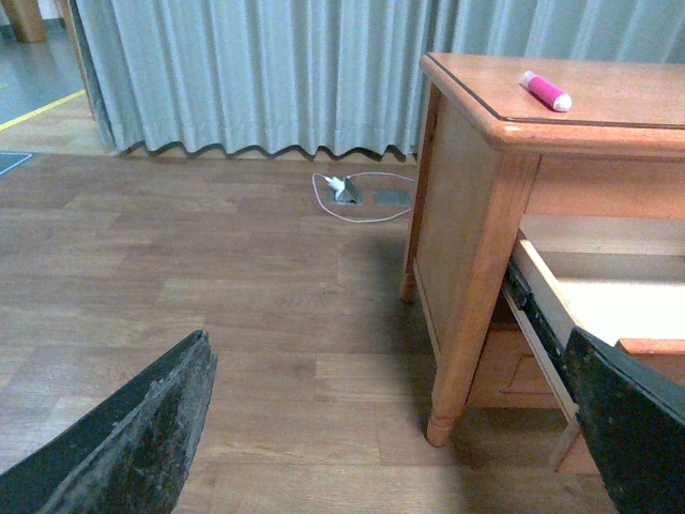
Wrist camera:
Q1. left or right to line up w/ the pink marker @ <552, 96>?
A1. right

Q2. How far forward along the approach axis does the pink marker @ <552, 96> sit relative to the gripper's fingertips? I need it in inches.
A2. 13.5

